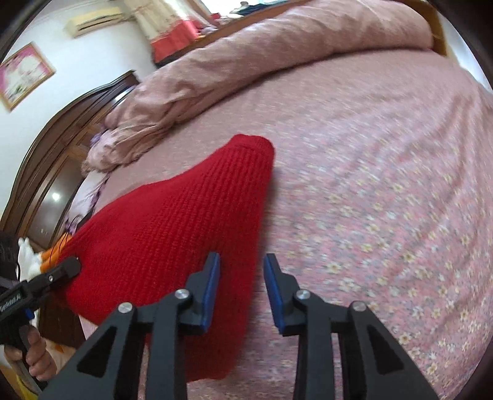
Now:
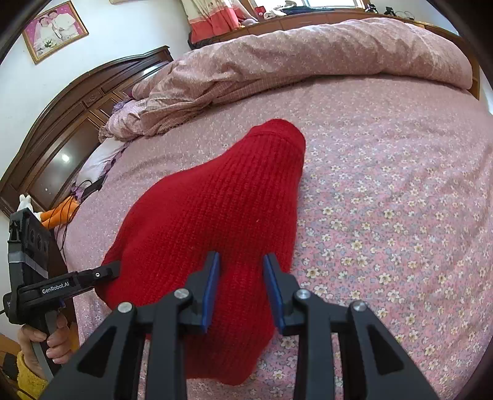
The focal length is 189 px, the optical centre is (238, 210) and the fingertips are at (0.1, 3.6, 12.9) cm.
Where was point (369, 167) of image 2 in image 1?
[312, 154]
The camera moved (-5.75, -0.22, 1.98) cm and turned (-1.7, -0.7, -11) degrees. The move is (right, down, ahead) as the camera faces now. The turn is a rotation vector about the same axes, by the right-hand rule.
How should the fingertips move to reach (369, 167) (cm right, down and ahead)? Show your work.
Same point in image 1: (312, 154)
Lens distortion: too large to triangulate
Depth: about 19.1 cm
Right of the camera: about 16.4 cm
Down from the camera: about -5.4 cm
Offset = (right, down, depth) - fingertips = (16.4, -5.4, 19.1) - (0.1, 3.6, 12.9) = (16.3, -9.0, 6.2) cm
Would closing now pinch that exact spot? no
